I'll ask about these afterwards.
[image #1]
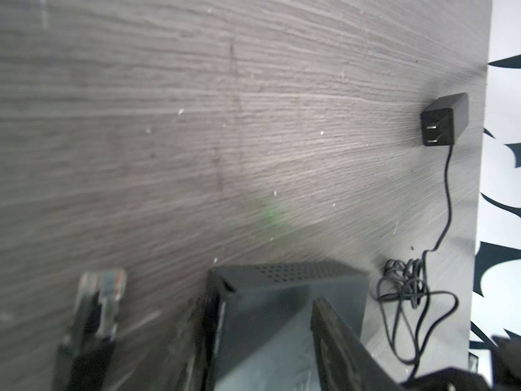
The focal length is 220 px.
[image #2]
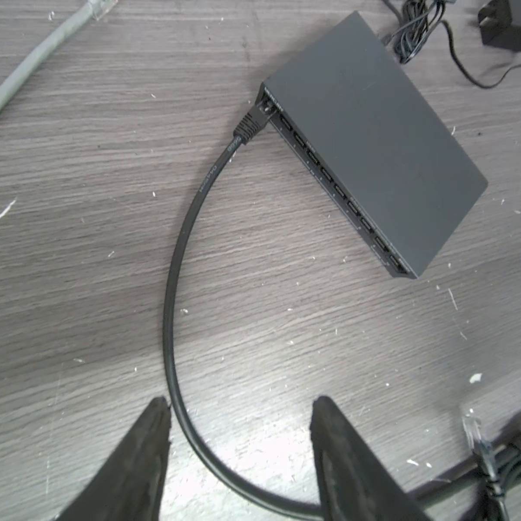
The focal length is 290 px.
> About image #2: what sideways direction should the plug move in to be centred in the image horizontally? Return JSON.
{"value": "left"}
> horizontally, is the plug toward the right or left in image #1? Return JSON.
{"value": "right"}
